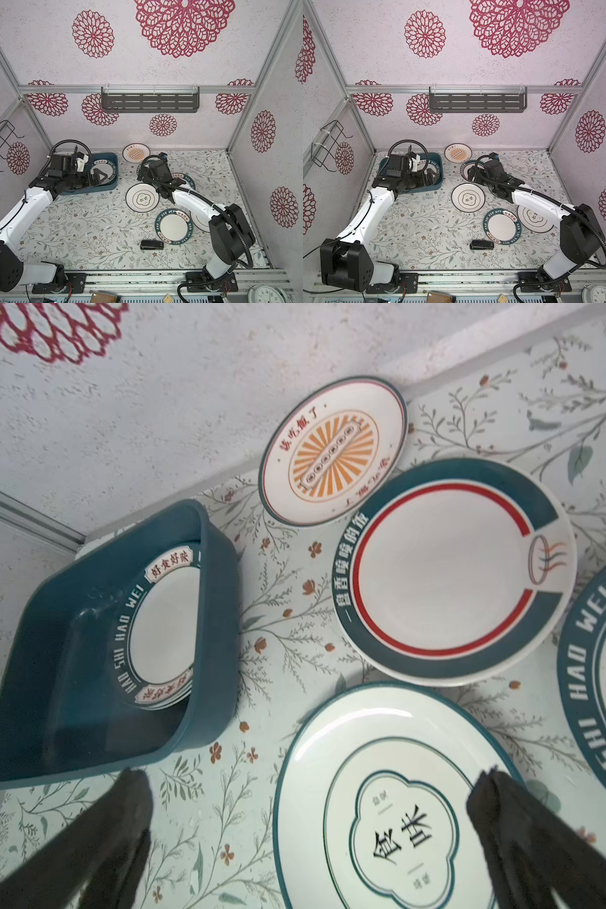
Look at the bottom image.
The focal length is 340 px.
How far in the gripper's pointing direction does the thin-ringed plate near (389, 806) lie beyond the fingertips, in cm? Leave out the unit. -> 9.2
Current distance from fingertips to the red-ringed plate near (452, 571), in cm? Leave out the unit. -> 22.0
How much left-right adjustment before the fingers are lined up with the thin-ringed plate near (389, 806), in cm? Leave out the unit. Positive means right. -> +5.2
